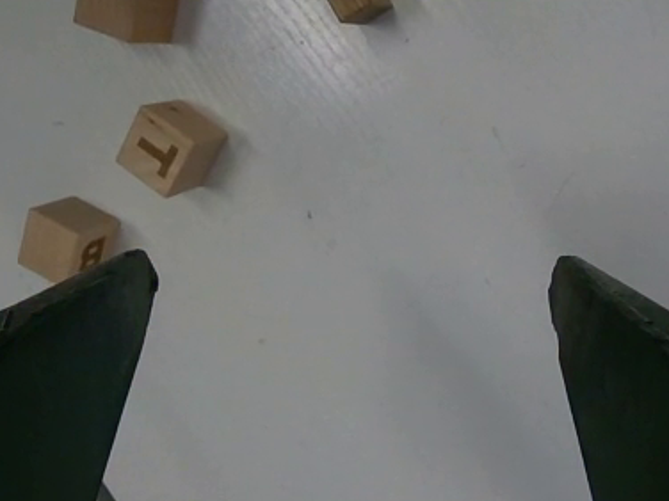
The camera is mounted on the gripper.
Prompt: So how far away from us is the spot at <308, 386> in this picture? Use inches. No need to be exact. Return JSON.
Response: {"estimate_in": 13}

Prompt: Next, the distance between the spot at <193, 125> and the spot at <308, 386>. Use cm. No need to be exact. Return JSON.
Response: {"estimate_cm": 13}

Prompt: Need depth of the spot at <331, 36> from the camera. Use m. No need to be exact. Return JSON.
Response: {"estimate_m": 0.29}

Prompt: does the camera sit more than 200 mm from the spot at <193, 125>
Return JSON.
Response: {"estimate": true}

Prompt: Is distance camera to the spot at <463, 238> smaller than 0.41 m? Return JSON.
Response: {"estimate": true}

